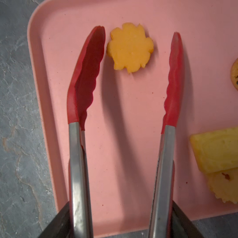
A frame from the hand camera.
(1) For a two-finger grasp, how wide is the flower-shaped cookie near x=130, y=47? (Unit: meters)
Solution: 0.041 m
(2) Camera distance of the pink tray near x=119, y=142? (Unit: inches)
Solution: 6.1 in
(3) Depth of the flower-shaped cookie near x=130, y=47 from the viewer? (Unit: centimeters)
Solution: 14.1 cm
